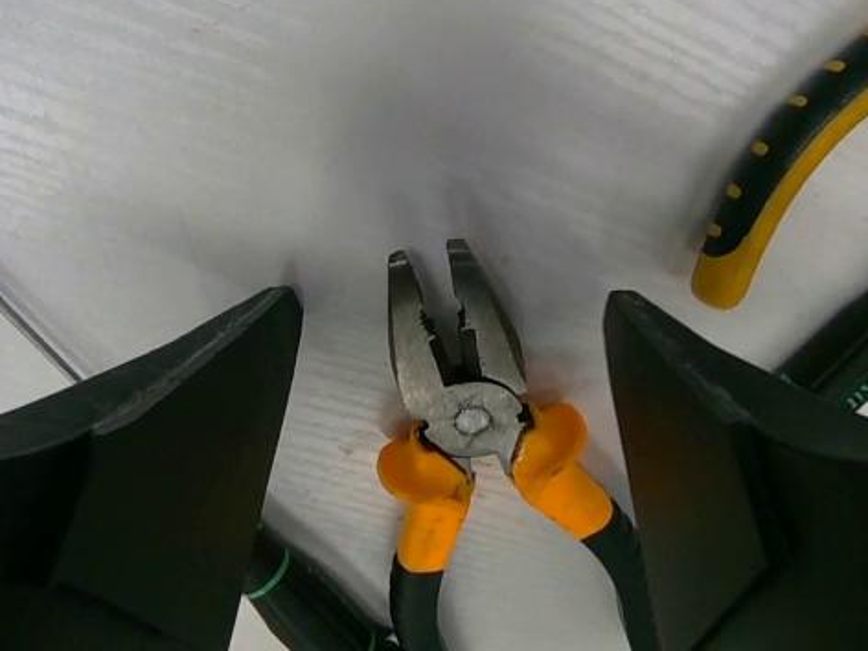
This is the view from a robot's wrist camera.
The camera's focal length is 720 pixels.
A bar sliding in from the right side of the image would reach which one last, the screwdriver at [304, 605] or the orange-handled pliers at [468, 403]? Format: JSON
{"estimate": "the screwdriver"}
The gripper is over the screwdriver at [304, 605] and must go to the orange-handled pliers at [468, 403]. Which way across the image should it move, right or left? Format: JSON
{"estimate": "right"}
